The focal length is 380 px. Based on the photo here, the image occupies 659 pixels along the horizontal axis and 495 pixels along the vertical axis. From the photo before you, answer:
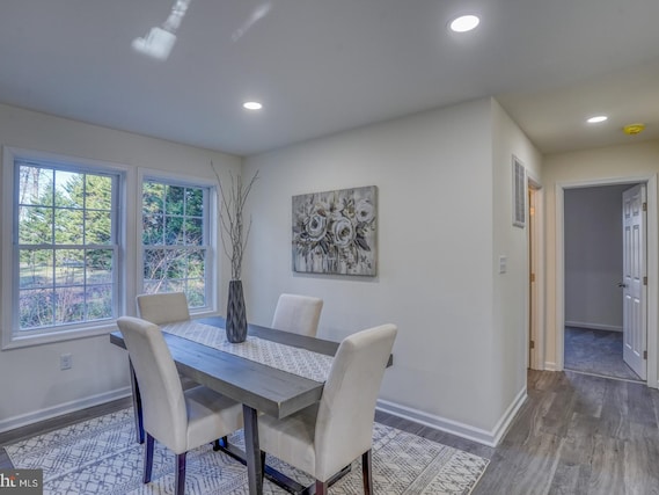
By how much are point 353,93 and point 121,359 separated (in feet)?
10.0

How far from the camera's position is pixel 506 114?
2.92 meters

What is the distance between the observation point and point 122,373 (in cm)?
348

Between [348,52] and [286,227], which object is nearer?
[348,52]

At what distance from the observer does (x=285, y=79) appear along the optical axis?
2411 millimetres

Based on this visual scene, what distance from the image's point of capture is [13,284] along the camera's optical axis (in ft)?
9.76

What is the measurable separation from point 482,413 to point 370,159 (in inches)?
84.4

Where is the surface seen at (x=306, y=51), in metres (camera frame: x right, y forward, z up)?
(-0.13, 2.06, 1.06)

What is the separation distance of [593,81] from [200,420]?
3.06 meters

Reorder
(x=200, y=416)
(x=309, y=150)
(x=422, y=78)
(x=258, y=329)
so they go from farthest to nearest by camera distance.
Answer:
(x=309, y=150)
(x=258, y=329)
(x=422, y=78)
(x=200, y=416)

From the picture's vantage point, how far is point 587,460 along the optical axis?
7.83ft

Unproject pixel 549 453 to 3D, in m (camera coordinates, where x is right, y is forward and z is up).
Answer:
(1.44, 2.46, -1.35)

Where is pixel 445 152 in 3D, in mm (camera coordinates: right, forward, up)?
(866, 2815, 710)

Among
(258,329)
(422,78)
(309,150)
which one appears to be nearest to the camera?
(422,78)

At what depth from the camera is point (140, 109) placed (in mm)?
2930

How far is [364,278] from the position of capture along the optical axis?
328cm

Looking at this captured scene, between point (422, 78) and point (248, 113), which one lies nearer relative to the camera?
point (422, 78)

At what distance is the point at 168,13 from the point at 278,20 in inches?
19.5

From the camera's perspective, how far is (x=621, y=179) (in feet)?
12.3

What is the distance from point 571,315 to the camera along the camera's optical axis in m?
6.50

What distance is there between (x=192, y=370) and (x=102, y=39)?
5.78ft

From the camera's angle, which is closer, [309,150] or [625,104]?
[625,104]

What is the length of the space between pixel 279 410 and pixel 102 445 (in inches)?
71.2
